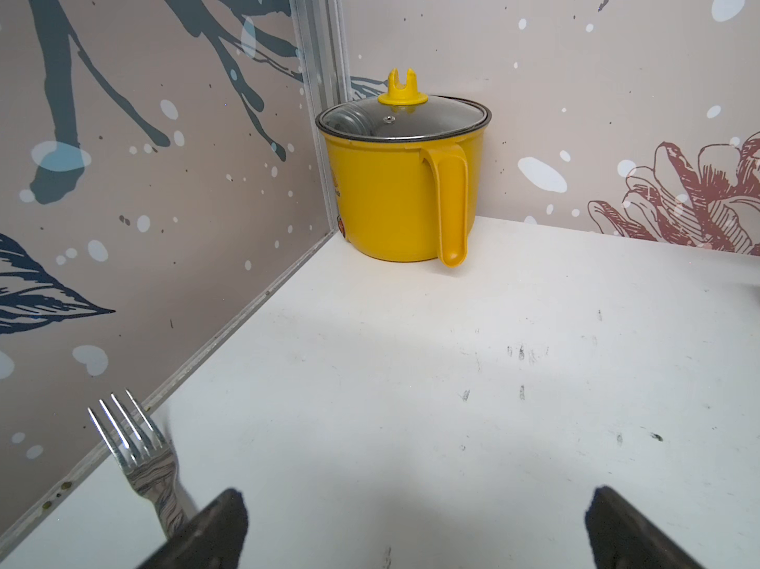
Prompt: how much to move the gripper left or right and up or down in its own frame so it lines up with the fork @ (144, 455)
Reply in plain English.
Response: Shift 0.164 meters to the left and 0.085 meters down.

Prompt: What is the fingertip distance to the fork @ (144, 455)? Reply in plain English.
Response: roughly 0.204 meters

